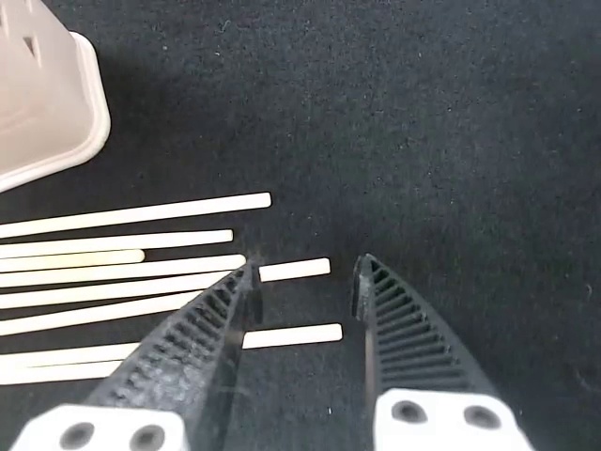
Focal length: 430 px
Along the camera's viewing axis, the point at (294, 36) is 0.192 metres out.
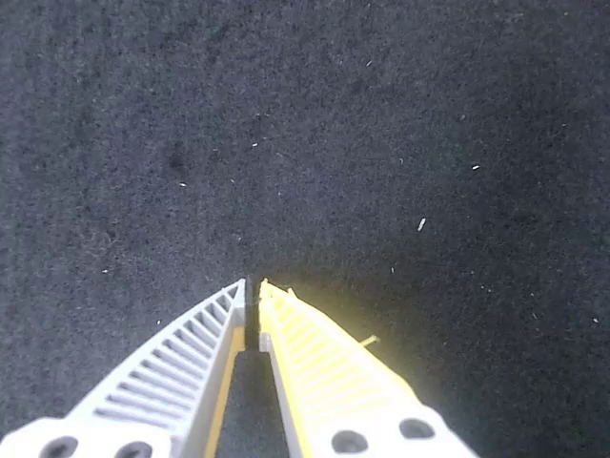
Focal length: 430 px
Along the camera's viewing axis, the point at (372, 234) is 0.136 metres out.
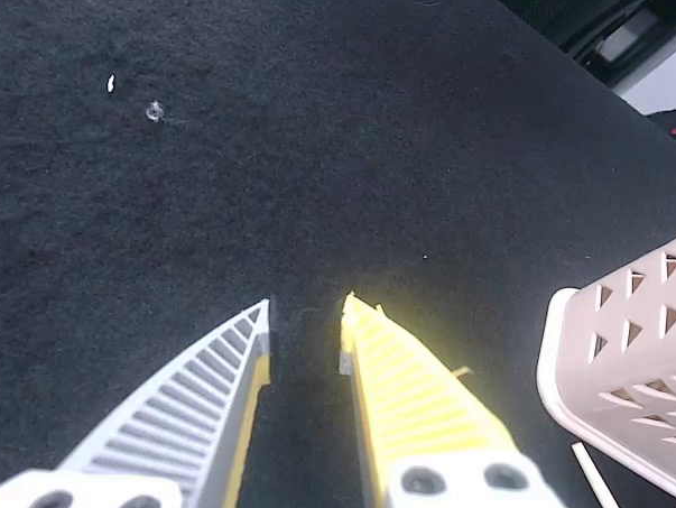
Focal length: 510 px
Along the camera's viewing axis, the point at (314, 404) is 0.181 metres out.
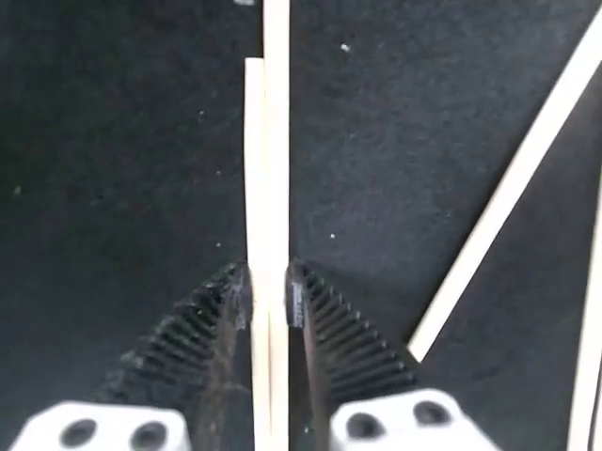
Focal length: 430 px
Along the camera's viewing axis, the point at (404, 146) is 0.109 metres out.
